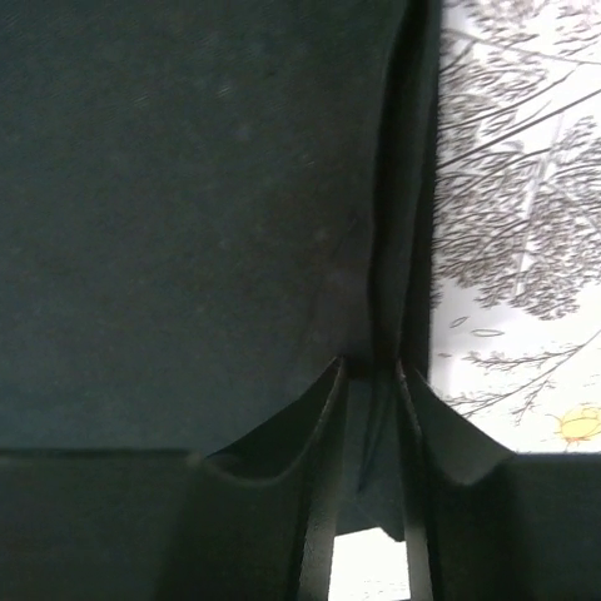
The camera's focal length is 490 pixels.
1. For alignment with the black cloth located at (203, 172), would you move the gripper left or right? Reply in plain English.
Measured against the claw, the black cloth located at (203, 172) lies left.
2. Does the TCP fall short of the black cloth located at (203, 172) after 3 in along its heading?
No
